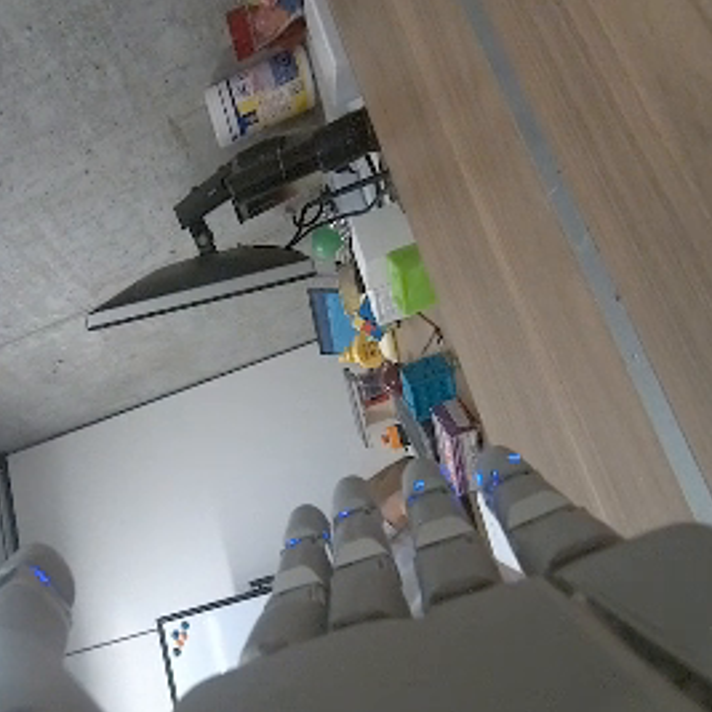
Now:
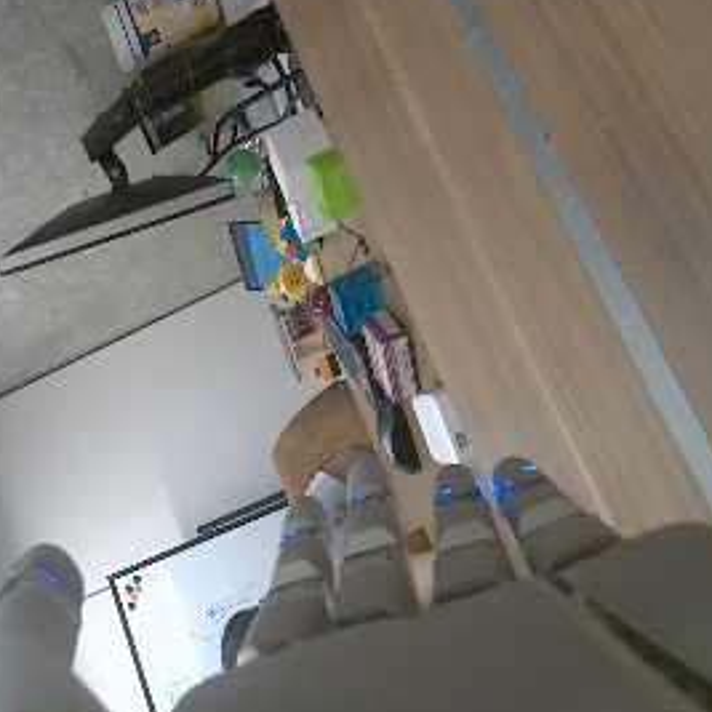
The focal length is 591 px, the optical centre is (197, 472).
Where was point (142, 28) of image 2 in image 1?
[242, 108]
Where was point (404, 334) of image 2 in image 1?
[473, 428]
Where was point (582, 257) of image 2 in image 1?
[648, 413]
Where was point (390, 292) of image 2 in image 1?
[463, 384]
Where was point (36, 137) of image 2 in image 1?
[133, 198]
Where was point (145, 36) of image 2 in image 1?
[244, 116]
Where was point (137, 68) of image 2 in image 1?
[233, 146]
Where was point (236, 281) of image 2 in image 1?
[309, 342]
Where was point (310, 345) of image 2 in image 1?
[380, 412]
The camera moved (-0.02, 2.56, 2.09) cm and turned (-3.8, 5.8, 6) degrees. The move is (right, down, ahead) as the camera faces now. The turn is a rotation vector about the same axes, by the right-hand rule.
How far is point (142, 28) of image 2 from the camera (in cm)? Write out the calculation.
Match in image 1: (242, 108)
Lens distortion: small, but non-square pixels can throw off triangulation
Depth by eye ≈ 111.8 cm
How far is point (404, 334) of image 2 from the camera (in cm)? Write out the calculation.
Match in image 1: (473, 428)
Lens distortion: small, but non-square pixels can throw off triangulation
Depth by eye ≈ 68.8 cm
